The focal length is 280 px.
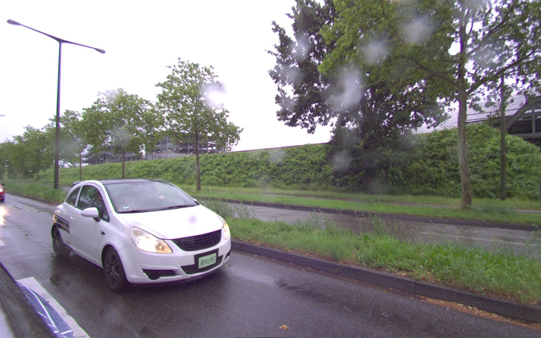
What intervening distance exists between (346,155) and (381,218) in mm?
12430

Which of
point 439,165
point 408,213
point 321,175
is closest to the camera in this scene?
point 408,213

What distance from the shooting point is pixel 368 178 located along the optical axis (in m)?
24.6

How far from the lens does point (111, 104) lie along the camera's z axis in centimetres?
3101

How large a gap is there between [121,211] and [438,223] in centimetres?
1016

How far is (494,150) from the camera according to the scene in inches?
856

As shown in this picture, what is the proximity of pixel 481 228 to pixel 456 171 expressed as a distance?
15121mm

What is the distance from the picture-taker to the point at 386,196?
20.5m

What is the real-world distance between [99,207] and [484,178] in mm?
23830

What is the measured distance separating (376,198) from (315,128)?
7819 millimetres

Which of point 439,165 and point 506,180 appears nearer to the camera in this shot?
point 506,180

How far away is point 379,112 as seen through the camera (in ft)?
67.3

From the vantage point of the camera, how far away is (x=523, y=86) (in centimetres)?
1344

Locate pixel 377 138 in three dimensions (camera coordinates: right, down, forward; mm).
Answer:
(7707, -1982, 19506)

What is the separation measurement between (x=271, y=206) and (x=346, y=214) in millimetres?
4348

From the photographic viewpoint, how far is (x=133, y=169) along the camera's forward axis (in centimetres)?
6404

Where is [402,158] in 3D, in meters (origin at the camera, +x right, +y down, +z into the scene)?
(11.14, -0.73, 23.00)

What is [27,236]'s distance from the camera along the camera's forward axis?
6857 millimetres

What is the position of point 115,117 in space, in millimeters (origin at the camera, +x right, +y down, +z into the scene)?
(-15878, -5225, 29699)

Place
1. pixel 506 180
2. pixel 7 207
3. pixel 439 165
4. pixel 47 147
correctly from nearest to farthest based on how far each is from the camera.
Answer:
pixel 7 207 < pixel 506 180 < pixel 439 165 < pixel 47 147

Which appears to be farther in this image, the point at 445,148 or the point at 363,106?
the point at 445,148

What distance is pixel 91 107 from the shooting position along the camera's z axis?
32037 millimetres

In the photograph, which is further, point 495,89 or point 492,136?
point 492,136
